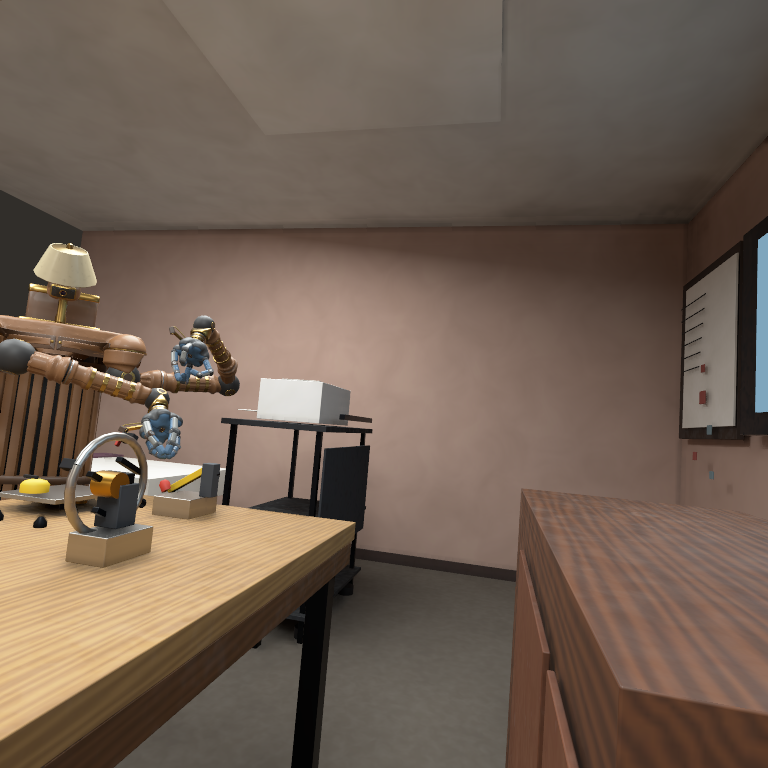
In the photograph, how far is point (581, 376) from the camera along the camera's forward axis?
378.9 cm

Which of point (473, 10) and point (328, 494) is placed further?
point (328, 494)

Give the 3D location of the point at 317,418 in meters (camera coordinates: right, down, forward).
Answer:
(-0.351, 0.182, 2.599)

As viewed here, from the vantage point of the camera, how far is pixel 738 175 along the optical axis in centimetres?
295.6

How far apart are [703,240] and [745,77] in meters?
1.364

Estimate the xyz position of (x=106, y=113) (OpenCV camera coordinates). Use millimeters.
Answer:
(-1654, -1612, 2937)

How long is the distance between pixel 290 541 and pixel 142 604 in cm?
45.4

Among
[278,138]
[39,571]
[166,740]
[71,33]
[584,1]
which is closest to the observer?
[39,571]

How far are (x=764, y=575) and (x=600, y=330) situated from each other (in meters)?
3.535

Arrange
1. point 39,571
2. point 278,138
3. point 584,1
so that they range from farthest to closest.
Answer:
1. point 278,138
2. point 584,1
3. point 39,571

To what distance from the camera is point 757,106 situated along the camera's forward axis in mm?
2430

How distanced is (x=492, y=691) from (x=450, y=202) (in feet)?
10.248

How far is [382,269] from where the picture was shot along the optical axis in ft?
13.891

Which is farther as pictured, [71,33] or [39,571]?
[71,33]

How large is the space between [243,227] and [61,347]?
2955 millimetres

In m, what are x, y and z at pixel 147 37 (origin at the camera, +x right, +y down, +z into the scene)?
(-1.108, -1.623, 2.308)

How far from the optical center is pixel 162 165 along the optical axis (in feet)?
11.511

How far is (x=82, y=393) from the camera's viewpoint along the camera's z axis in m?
2.044

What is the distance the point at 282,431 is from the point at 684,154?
11.356 feet

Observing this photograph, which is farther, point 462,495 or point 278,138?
point 462,495

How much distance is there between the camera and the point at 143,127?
3.052 m

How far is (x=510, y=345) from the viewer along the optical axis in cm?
393.1

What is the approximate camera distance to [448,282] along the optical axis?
4.095 meters
